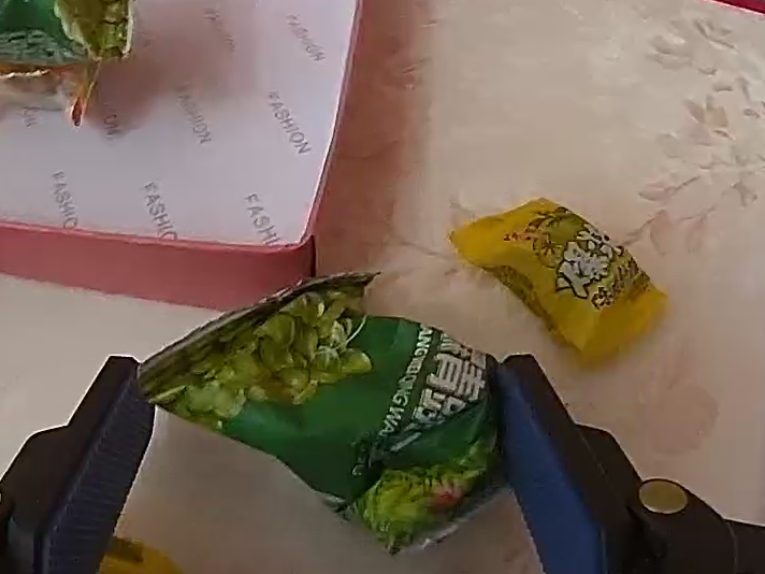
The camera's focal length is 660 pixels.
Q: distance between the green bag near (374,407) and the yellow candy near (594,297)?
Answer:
Approx. 6.1 centimetres
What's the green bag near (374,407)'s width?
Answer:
Approx. 3.1 centimetres
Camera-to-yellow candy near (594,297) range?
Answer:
Approx. 13.4 centimetres
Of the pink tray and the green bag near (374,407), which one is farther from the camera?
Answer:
The pink tray
